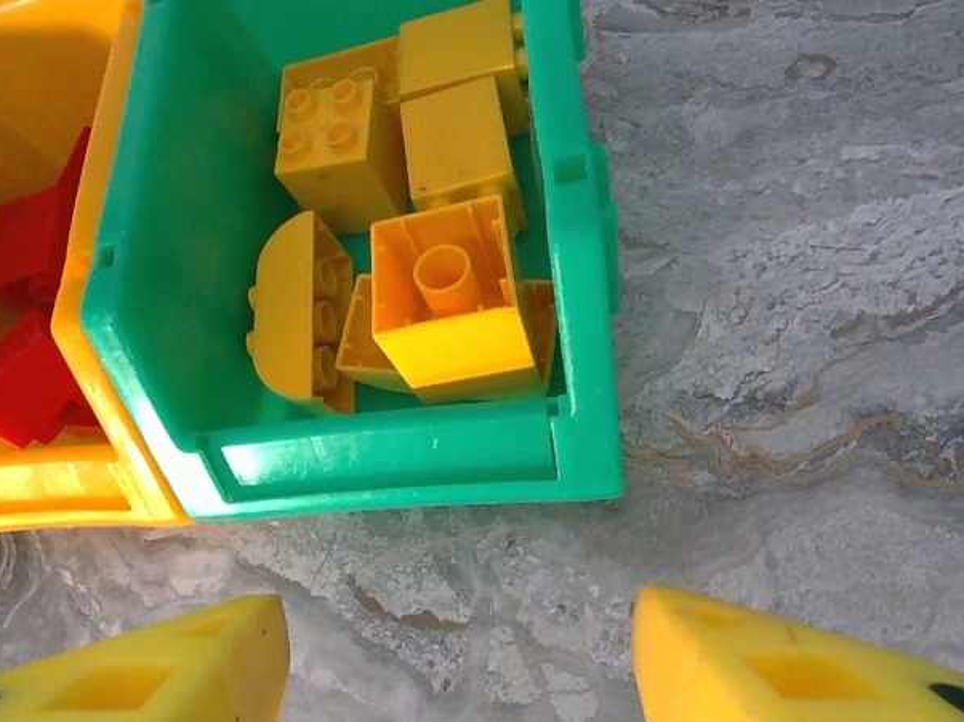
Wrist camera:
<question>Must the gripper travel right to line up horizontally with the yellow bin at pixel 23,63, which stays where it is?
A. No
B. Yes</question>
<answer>A.</answer>
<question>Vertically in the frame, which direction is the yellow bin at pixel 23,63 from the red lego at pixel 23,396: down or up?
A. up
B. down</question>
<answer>A.</answer>
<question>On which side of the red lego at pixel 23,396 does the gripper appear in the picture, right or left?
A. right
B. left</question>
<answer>A.</answer>
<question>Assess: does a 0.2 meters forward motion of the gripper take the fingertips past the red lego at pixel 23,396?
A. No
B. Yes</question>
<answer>B.</answer>
